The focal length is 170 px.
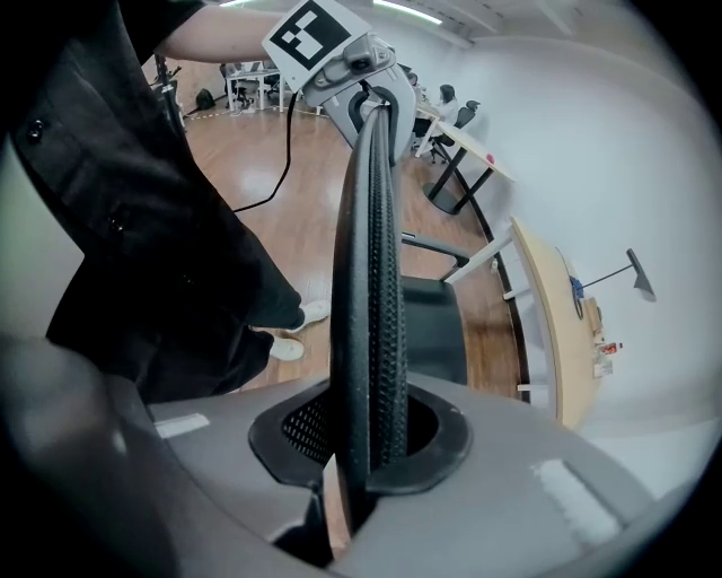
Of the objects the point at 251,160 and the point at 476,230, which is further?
the point at 476,230

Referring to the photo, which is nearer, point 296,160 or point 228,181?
point 228,181

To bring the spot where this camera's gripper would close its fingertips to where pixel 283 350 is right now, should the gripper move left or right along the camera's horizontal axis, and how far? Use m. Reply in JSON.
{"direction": "left", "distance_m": 0.405}

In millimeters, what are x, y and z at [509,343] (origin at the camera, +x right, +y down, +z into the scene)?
(1400, 574, 1295)

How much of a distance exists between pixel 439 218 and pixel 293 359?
186.0 cm

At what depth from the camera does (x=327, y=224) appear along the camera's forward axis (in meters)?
1.258

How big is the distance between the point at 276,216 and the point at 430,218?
1.454 meters

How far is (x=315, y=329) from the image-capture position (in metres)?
0.973

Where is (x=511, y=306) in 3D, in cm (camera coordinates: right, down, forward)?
(153.5, 23.1, 143.6)

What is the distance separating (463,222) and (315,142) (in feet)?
6.874

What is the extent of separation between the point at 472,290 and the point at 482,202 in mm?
1409

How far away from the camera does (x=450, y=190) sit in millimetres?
2102

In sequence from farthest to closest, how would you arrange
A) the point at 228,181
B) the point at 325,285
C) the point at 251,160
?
the point at 251,160, the point at 228,181, the point at 325,285

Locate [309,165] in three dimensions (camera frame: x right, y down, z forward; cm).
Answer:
(-56.4, -123.6, 151.4)

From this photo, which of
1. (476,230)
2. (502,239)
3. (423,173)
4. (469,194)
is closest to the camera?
(502,239)

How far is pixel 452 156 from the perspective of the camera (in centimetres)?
245.5

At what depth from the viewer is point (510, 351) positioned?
1266 mm

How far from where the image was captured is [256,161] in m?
1.377

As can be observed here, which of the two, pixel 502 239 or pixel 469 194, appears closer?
pixel 502 239

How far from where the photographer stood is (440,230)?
5.298ft

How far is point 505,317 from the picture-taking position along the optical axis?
4.620ft

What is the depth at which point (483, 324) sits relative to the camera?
130.0 cm

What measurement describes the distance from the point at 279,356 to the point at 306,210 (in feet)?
3.522

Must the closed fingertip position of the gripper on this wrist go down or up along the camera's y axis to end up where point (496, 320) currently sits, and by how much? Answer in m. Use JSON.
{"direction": "down", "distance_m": 0.289}

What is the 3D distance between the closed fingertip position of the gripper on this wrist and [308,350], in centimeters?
91.4

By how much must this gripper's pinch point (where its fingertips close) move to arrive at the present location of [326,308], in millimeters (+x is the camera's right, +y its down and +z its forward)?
(-218, 94, 898)

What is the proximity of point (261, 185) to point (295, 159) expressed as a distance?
1.776ft
